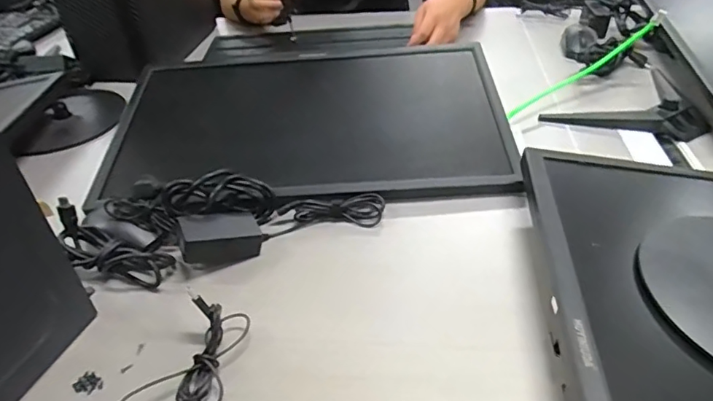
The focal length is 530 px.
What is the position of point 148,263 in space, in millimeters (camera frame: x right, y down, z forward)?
(-222, 67, 568)

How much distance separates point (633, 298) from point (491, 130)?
0.34 metres

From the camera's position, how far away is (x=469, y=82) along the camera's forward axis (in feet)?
2.64

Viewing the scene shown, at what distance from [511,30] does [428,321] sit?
30.82 inches

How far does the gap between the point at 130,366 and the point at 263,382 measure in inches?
5.10

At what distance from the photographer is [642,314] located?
441mm

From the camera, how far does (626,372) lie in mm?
397

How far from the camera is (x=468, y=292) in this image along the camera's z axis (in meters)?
0.55

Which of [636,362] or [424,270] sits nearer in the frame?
[636,362]

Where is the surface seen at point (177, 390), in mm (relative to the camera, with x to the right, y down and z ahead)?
(-157, 167, 468)

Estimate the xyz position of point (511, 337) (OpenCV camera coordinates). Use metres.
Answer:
(0.146, 0.129, 0.503)

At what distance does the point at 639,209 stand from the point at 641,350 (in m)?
0.19

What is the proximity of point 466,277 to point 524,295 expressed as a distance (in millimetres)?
62

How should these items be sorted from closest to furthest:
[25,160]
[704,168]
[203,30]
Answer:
[704,168], [25,160], [203,30]

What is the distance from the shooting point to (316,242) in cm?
62.4

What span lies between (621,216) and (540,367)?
0.18m

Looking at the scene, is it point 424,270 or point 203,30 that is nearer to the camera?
point 424,270

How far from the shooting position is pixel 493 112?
2.492ft

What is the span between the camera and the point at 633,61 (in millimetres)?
925

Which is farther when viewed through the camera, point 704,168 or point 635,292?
point 704,168

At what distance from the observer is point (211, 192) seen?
614 mm

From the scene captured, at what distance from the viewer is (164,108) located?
2.555 ft

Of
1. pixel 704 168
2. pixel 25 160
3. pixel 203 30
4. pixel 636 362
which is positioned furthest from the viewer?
pixel 203 30
